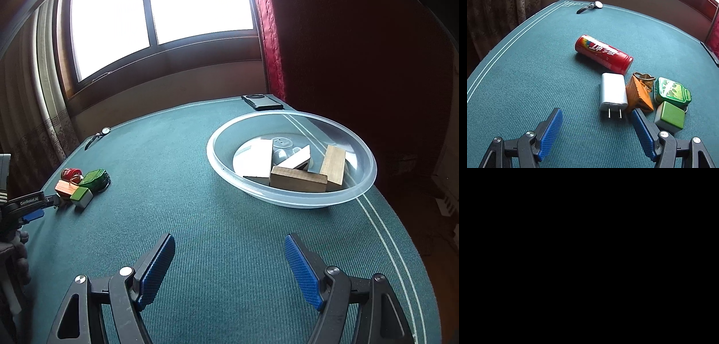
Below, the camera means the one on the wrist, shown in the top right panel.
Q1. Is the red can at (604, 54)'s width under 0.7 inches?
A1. no

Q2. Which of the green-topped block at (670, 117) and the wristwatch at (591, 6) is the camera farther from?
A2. wristwatch

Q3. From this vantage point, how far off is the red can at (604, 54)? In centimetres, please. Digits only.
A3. 17.2

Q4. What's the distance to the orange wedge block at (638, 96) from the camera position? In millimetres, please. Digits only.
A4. 116

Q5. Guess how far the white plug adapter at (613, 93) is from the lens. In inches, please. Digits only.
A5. 5.3

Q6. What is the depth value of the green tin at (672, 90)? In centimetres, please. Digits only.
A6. 15.1

